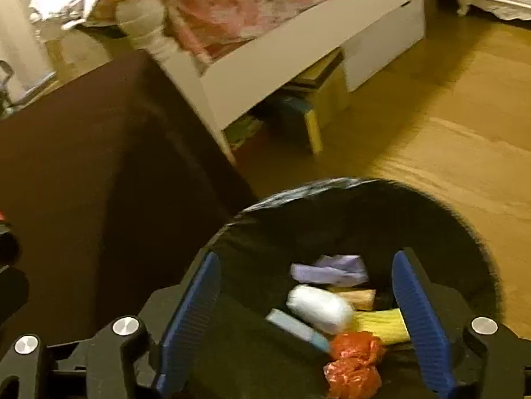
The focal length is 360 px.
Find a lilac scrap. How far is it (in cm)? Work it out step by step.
Pixel: (332, 270)
Edges: (290, 271), (366, 271)
Span in pixels = 366 − 290 = 76 px
Physical span ≈ 7.9 cm
Depth = focal length × physical span ÷ span in pixels = 360 × 7.9 ÷ 76 = 37.4 cm
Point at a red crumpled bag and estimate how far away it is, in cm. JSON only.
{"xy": [354, 365], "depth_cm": 28.2}
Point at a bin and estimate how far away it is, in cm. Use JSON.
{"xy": [248, 222], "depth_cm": 34.8}
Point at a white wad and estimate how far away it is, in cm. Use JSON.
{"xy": [321, 306], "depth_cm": 32.6}
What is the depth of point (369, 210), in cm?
34.3
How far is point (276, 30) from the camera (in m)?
0.857
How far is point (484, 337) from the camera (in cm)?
6.8
